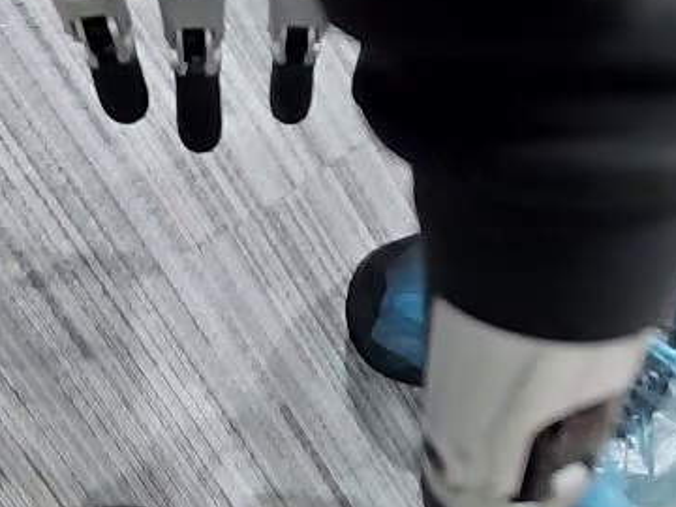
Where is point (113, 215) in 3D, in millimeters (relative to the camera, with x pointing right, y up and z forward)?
(-221, 39, 538)

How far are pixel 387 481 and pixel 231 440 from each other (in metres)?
0.187

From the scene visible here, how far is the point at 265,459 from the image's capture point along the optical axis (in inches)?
23.28

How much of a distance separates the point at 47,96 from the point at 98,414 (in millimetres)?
310

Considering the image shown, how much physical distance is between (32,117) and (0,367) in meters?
0.236

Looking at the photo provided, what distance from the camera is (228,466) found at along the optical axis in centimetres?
57.4

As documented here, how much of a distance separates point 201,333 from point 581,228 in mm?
548

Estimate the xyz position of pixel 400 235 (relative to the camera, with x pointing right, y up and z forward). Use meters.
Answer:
(0.071, 0.022, 0.684)

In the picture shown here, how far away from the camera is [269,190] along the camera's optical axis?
2.010 feet

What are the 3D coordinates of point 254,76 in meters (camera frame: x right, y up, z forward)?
(-0.092, 0.195, 0.613)

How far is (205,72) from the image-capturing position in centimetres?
15.8

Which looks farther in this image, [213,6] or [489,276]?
[213,6]

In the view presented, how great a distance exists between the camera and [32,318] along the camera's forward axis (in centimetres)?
50.1

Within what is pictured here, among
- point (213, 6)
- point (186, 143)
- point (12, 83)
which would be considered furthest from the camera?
point (12, 83)

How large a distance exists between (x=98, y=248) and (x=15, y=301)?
3.51 inches

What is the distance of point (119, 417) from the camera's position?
0.531 metres

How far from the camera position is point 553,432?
0.068 meters

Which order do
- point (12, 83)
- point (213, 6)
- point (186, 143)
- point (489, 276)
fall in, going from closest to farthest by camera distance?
point (489, 276) → point (213, 6) → point (186, 143) → point (12, 83)

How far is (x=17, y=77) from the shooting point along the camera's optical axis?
50.2 centimetres

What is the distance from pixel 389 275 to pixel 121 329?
0.295 metres

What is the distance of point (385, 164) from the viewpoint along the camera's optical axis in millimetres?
682

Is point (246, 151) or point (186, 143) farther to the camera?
point (246, 151)

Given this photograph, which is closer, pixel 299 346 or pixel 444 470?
pixel 444 470
